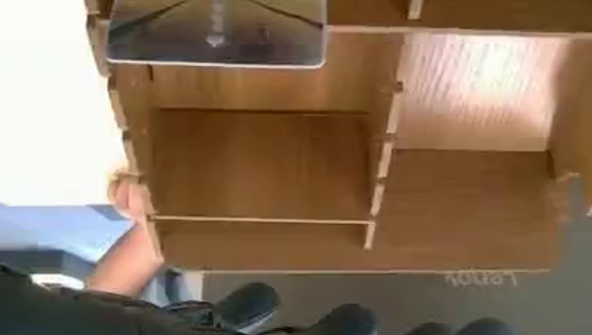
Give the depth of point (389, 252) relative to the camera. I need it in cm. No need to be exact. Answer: 29 cm.
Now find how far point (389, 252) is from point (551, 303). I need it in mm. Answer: 174 mm.
